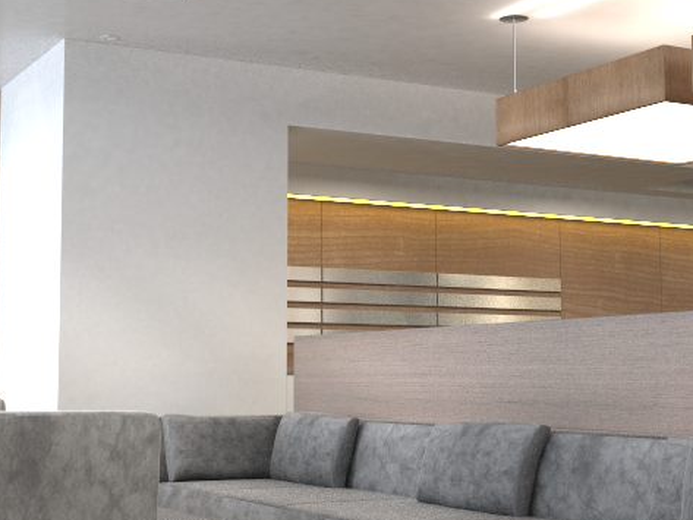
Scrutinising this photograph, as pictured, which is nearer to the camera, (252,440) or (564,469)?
(564,469)

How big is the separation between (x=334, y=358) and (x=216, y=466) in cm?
75

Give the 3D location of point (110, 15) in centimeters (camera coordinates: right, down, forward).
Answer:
(-111, -115, 609)

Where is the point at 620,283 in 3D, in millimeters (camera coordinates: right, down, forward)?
(2058, 177, 9776)

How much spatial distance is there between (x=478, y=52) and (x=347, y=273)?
7.52 ft

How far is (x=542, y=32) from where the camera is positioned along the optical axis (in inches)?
253

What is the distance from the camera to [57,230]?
21.2 feet

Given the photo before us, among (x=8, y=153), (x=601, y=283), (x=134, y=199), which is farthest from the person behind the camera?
(x=601, y=283)

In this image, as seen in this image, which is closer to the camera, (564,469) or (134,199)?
(564,469)

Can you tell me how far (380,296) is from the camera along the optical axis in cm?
874

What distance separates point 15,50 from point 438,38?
220 centimetres

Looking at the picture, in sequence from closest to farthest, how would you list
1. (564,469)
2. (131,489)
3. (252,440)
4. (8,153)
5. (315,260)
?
1. (131,489)
2. (564,469)
3. (252,440)
4. (8,153)
5. (315,260)

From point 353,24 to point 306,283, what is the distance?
8.55ft

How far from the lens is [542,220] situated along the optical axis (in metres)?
9.47

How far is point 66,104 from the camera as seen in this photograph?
647cm

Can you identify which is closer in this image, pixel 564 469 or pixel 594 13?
pixel 564 469

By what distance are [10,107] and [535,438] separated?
4.26 metres

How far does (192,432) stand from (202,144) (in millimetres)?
1734

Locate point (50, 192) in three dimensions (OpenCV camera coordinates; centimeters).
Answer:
(-151, -34, 659)

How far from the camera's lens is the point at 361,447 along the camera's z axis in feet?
17.7

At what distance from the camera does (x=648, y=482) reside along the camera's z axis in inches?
152

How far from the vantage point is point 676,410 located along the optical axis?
4.04 meters

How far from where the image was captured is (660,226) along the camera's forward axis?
10.0 m
